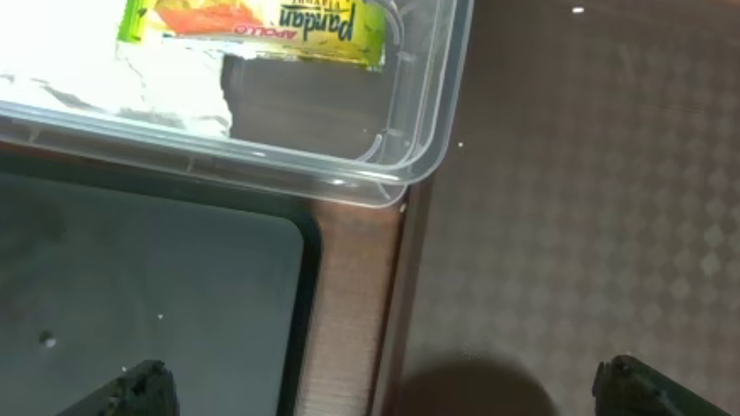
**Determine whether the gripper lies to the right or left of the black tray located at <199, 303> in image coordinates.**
right

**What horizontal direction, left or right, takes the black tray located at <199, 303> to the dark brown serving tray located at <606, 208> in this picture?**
right

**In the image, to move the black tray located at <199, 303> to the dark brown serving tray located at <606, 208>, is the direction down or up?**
up

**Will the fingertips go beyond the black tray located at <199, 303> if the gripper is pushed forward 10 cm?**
no

